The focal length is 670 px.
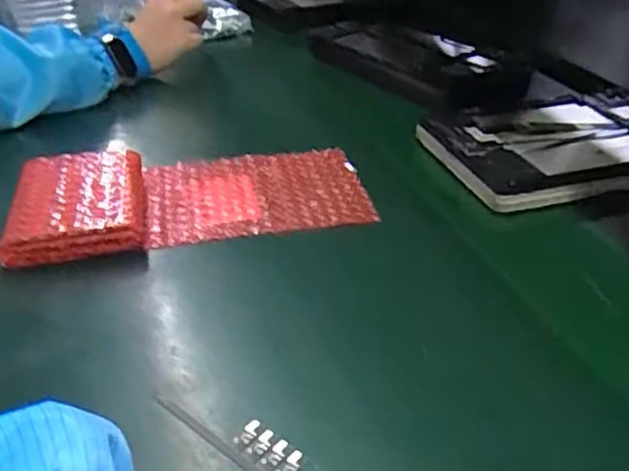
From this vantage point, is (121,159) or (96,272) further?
(121,159)

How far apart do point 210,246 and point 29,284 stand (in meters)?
0.128

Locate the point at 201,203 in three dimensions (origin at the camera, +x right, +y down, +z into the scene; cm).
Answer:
(-8.9, -2.5, 53.6)

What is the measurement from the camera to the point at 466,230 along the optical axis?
23.63 inches

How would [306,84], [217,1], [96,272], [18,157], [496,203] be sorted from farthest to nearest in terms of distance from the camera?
[217,1] > [306,84] > [18,157] > [496,203] > [96,272]

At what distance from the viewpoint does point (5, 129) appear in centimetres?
66.4

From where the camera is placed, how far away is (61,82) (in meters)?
0.673

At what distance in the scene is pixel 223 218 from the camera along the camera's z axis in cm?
52.0

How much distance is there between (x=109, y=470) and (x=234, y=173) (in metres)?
0.345

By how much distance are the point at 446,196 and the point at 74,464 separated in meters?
0.436

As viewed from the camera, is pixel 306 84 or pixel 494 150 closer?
pixel 494 150

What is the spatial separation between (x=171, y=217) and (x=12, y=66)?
0.268 meters

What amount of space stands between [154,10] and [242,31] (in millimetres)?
130

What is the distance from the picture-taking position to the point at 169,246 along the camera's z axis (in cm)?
49.8

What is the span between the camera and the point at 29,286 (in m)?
0.476

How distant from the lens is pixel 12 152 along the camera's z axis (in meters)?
0.651

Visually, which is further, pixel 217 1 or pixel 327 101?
pixel 217 1

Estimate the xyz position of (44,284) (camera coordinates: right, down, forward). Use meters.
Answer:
(-0.188, 0.034, 0.474)

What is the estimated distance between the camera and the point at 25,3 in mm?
1104

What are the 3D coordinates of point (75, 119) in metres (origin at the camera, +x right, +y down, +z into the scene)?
(-0.247, -0.119, 0.701)

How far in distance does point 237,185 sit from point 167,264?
107 millimetres

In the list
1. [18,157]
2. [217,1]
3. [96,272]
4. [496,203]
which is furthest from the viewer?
[217,1]

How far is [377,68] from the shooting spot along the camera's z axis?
81.8cm
